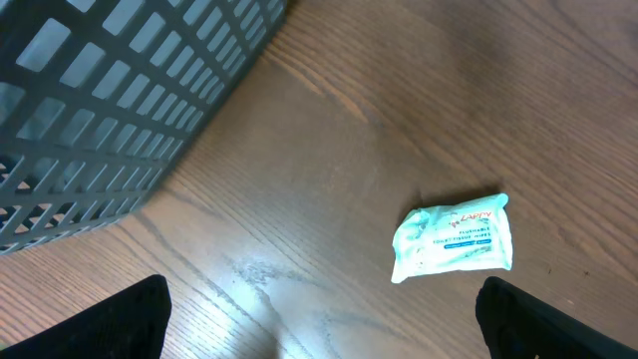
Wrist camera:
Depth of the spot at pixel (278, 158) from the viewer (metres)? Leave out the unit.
0.376
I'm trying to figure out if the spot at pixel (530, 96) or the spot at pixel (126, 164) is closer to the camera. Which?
spot at pixel (126, 164)
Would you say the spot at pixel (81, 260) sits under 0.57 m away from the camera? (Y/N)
Y.
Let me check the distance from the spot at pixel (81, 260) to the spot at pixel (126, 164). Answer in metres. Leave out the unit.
0.204
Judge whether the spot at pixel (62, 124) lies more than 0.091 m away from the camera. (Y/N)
Y.
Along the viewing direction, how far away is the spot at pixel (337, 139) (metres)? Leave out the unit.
0.374
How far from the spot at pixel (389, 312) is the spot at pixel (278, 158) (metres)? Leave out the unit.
0.214
